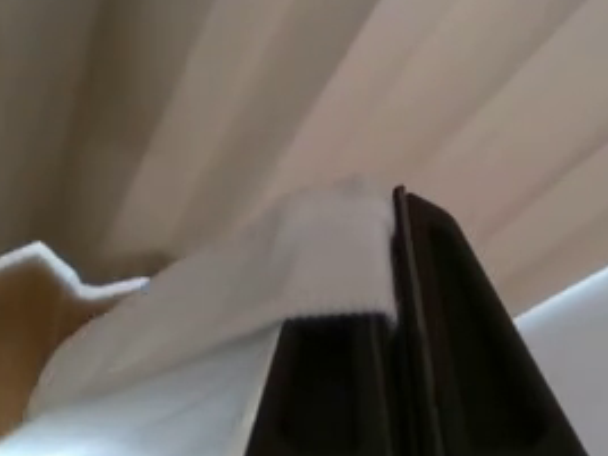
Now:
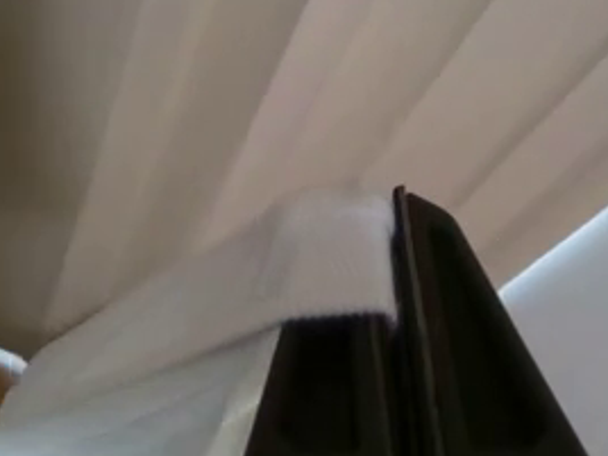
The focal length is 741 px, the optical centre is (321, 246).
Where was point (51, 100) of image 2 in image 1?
[146, 40]
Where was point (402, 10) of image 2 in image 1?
[477, 10]
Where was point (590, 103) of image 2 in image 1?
out of view
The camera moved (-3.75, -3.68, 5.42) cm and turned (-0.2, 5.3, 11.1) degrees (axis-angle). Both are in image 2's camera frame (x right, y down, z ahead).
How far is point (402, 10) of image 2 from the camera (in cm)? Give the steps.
Same point in image 1: (477, 10)
Lens distortion: small
Without the rotation = (477, 10) rotated by (0.2, -5.3, -11.1) degrees = (359, -9)
Parallax in x = 359 - 402 = -43 px
Pixels from centre = 359 - 321 = 38 px
Depth = (focal length × move right - pixels from centre × move ahead) / parallax = (741 × (-3.75) - 38 × 5.42) / (-43) = (-2778.75 - 205.96) / (-43) = -2984.71 / (-43) = 69.4 cm
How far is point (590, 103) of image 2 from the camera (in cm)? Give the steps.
Same point in image 1: out of view, so can't triangulate
Estimated depth ≈ 88.2 cm
